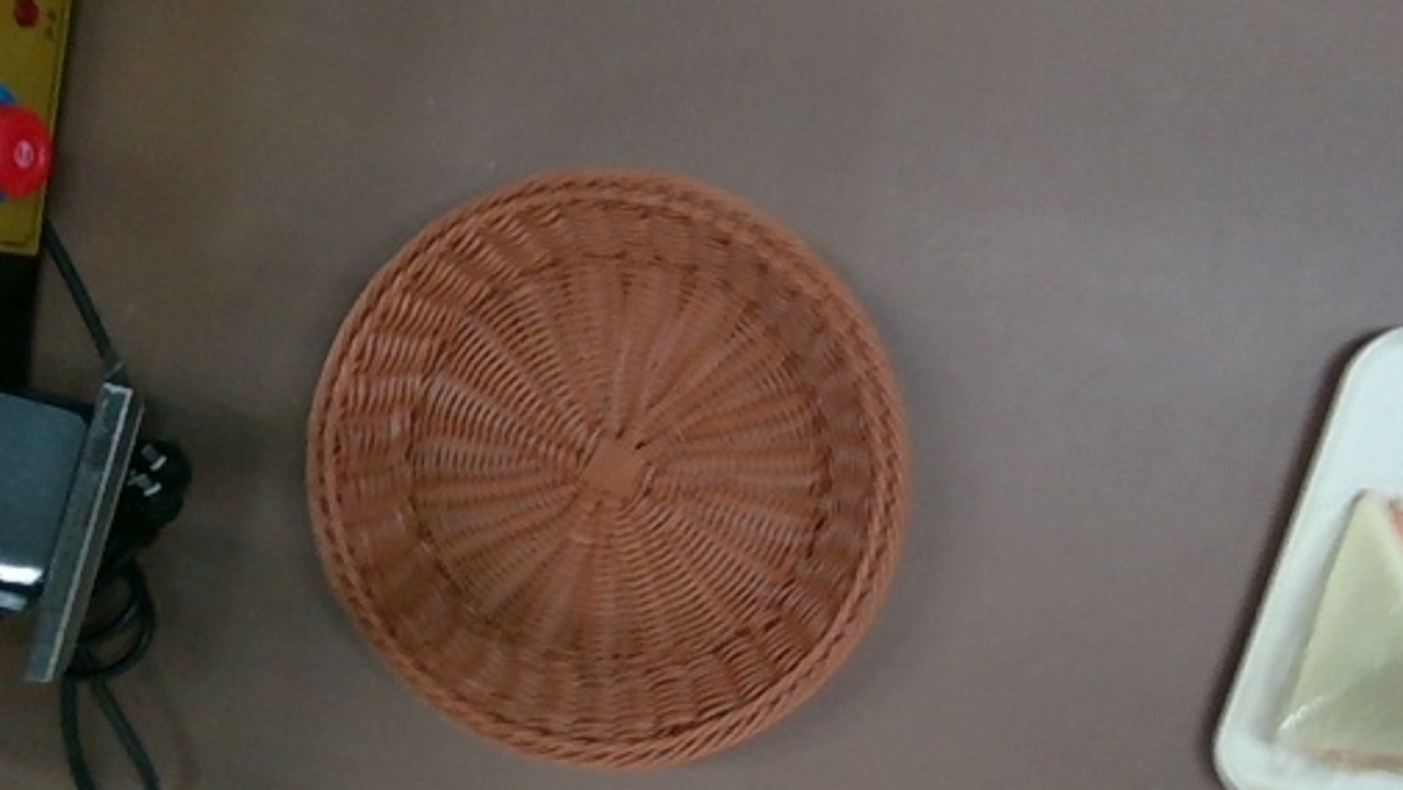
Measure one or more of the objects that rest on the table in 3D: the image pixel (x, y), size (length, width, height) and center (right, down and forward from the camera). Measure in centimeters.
1. brown wicker basket: [608, 469]; [28.4, 28.4, 5.3]; [-4.5, 4.0, 55.0] cm

